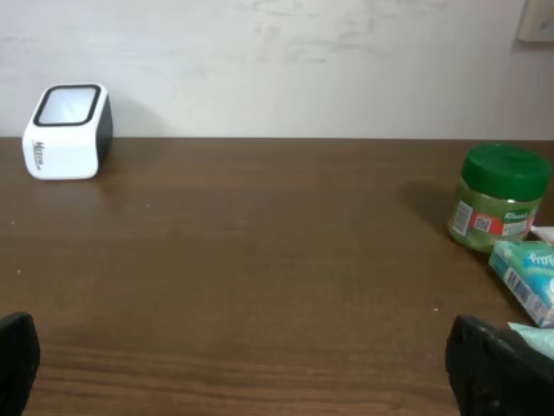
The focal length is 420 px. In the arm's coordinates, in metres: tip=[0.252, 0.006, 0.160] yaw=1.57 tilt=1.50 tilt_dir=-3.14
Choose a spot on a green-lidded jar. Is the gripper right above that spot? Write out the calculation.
Green-lidded jar: at (505, 171)
Spot straight below the gripper: below the image
Offset right in the image ~ 0.218 m
Offset up in the image ~ 0.246 m
Image right, in the arm's axes = (cos(yaw), sin(yaw)) = (cos(1.57), sin(1.57)) = (0.001, 1.000)
Image up, in the arm's axes = (-sin(yaw), cos(yaw)) = (-1.000, 0.001)
Move = offset right * image right + offset up * image up = 0.218 * (0.001, 1.000) + 0.246 * (-1.000, 0.001) = (-0.246, 0.218) m
Target = tip + move = (0.252, 0.006) + (-0.246, 0.218) = (0.006, 0.224) m
Distance to move = sqrt((-0.246)**2 + 0.218**2) = 0.329 m
Lined up (within 0.02 m)? 0.329 >= 0.02, so no
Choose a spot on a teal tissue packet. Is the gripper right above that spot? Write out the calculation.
Teal tissue packet: at (540, 273)
Spot straight below the gripper: below the image
Offset right in the image ~ 0.218 m
Offset up in the image ~ 0.173 m
Image right, in the arm's axes = (cos(yaw), sin(yaw)) = (cos(1.57), sin(1.57)) = (0.001, 1.000)
Image up, in the arm's axes = (-sin(yaw), cos(yaw)) = (-1.000, 0.001)
Move = offset right * image right + offset up * image up = 0.218 * (0.001, 1.000) + 0.173 * (-1.000, 0.001) = (-0.173, 0.218) m
Target = tip + move = (0.252, 0.006) + (-0.173, 0.218) = (0.079, 0.224) m
Distance to move = sqrt((-0.173)**2 + 0.218**2) = 0.278 m
Lined up (within 0.02 m)? 0.278 >= 0.02, so no
